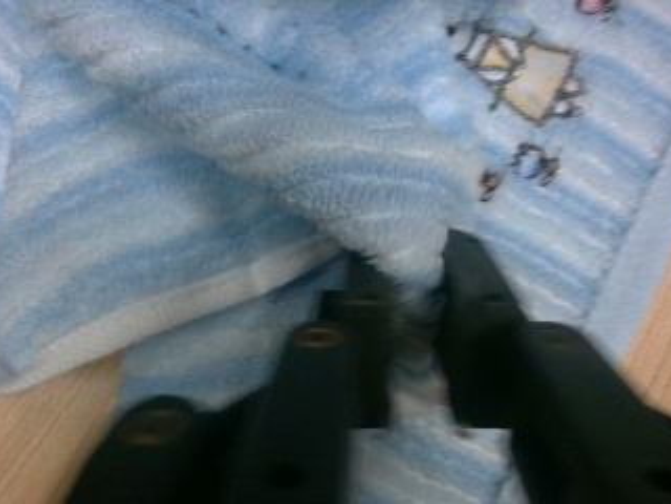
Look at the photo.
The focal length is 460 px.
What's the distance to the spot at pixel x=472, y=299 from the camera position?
Close to 77mm.
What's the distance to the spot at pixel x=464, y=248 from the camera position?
Close to 93mm.
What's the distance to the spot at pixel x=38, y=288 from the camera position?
Close to 104mm.
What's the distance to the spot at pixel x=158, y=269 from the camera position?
Close to 103mm.
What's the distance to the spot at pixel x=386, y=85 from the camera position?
Close to 98mm.
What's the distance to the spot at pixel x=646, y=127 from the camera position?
Close to 121mm.
